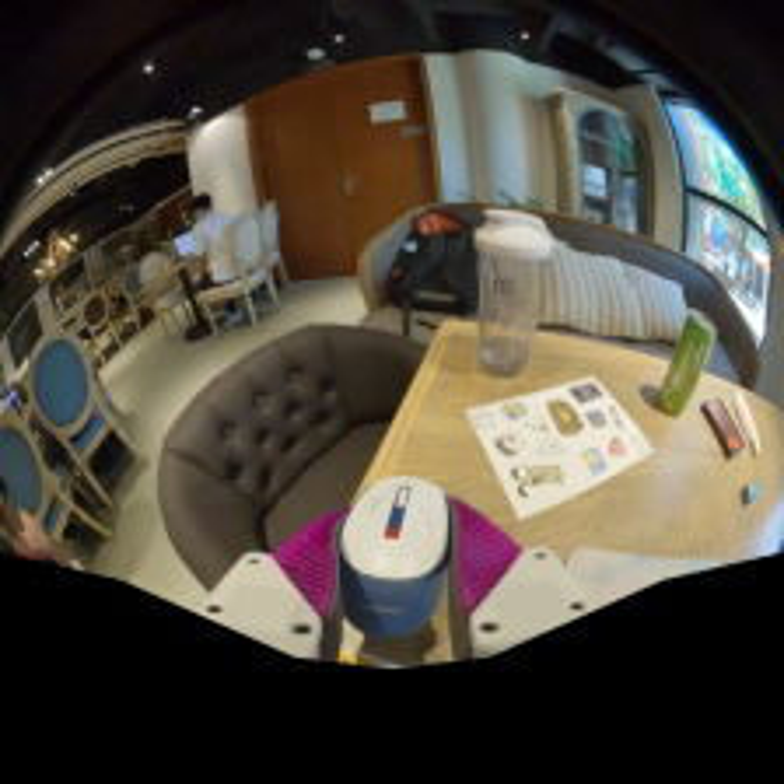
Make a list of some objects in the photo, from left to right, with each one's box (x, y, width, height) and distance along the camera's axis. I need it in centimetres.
brown tufted armchair: [158, 326, 266, 266]; 62.2 cm
blue upholstered chair: [256, 200, 34, 87]; 238.2 cm
black backpack: [385, 210, 95, 126]; 109.6 cm
white sticker sheet: [466, 378, 188, 140]; 30.5 cm
striped cushion: [539, 242, 105, 98]; 89.0 cm

